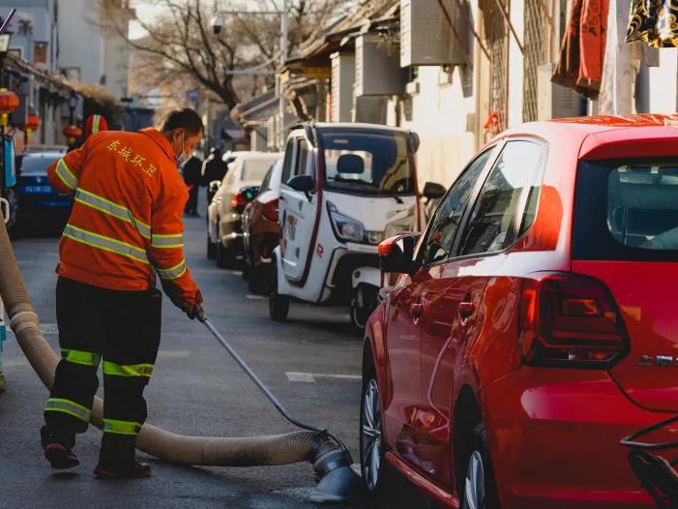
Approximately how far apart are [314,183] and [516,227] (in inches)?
367

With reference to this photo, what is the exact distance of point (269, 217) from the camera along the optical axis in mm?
17576

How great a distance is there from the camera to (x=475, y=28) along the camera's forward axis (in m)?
23.1

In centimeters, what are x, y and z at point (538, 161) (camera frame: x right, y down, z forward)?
(65, -30, 515)

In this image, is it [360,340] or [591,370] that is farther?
[360,340]

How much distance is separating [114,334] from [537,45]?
1308cm

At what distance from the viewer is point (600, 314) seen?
4.51 m

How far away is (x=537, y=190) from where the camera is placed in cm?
500

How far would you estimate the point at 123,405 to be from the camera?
7.32 metres

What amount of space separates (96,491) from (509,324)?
2.98 metres

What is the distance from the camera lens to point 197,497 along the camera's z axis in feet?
22.9

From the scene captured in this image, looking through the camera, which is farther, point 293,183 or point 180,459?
point 293,183

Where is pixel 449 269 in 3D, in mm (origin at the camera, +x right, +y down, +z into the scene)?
(402, 55, 5750)

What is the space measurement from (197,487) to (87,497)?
59cm

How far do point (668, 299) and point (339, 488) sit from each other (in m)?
2.72

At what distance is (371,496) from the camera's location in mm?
6908

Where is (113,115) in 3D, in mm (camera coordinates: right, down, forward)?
(-10001, -6164, 69247)

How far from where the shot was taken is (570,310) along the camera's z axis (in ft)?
14.9

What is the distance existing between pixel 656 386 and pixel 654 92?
1028 cm

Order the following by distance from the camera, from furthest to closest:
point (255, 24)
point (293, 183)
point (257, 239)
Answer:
point (255, 24), point (257, 239), point (293, 183)

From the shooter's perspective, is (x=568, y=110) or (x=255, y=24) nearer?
(x=568, y=110)

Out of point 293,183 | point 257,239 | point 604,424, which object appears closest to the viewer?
point 604,424

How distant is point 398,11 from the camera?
28.4 meters
